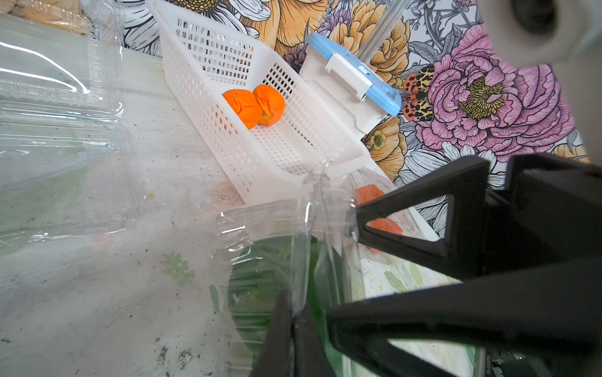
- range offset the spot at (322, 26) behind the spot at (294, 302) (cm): 52
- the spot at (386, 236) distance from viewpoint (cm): 13
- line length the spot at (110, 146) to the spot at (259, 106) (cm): 23
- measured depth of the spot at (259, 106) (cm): 40
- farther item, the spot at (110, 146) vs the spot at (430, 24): spot at (430, 24)
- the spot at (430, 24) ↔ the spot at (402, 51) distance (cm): 9
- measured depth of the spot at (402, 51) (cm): 68
